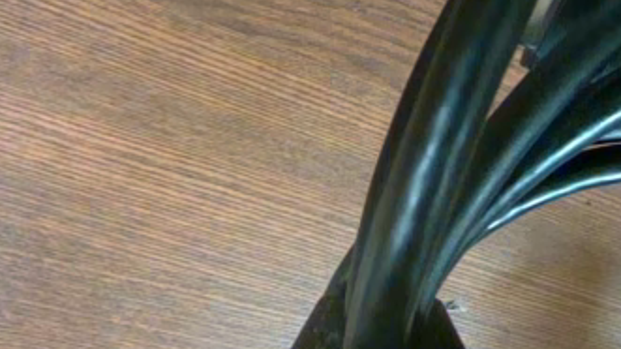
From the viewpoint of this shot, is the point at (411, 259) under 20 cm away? yes
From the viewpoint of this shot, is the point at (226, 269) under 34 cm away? yes
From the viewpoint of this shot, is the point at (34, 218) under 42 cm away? yes
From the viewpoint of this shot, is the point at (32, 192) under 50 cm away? yes
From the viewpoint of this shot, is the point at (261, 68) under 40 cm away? yes
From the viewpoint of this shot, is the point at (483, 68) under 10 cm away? yes
